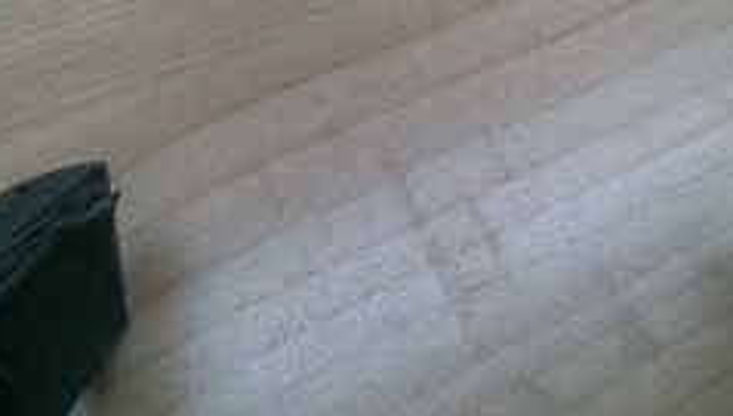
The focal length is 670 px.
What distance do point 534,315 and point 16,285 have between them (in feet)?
0.219

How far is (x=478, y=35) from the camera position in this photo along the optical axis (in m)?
0.116

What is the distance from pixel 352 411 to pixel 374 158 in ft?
0.125

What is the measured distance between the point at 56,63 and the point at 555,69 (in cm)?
8.7

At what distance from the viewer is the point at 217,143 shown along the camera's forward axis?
4.30 inches

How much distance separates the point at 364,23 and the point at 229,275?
50 millimetres

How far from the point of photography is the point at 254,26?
0.117 meters

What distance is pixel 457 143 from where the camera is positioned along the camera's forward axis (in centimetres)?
10.8

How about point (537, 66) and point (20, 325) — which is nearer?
point (20, 325)

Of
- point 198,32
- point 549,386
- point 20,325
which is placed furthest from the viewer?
point 198,32

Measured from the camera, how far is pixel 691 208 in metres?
0.103

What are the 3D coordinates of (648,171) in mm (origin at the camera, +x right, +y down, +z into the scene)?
(45, -6, 106)

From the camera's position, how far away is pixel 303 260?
0.102 metres

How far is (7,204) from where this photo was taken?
0.241 ft

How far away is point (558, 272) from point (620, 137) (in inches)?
1.03

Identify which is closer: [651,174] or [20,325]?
[20,325]

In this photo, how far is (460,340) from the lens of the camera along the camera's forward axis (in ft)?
0.317

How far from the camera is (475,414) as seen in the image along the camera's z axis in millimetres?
93

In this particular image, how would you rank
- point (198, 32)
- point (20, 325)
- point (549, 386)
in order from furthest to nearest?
point (198, 32) → point (549, 386) → point (20, 325)

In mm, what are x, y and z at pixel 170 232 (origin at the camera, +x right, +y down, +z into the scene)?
(-30, 4, 104)

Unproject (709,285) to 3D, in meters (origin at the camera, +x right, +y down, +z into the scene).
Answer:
(0.051, 0.011, 0.099)

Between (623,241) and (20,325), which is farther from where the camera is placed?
(623,241)
